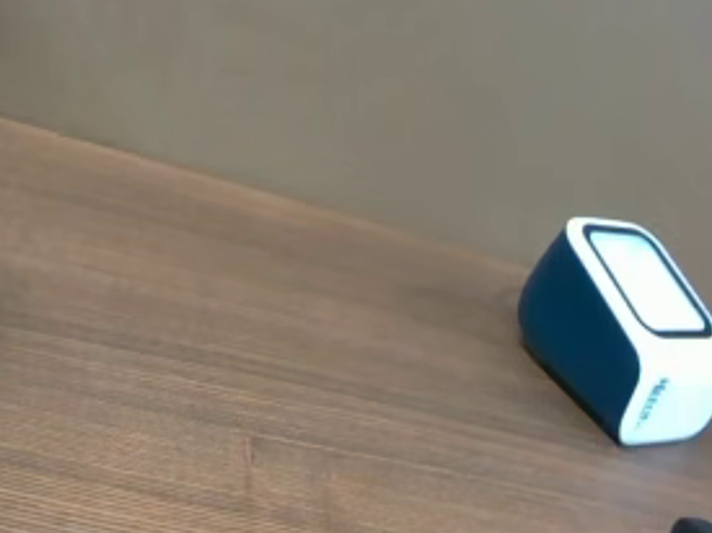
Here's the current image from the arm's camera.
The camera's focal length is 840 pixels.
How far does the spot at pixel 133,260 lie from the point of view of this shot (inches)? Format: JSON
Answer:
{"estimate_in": 19.0}
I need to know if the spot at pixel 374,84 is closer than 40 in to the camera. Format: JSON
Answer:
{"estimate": true}
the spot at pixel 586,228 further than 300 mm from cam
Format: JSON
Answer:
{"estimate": true}
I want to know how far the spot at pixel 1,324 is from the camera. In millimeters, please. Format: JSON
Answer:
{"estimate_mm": 387}
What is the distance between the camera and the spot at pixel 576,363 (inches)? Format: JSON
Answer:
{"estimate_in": 21.0}
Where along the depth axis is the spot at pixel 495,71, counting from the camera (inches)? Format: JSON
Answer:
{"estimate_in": 24.6}
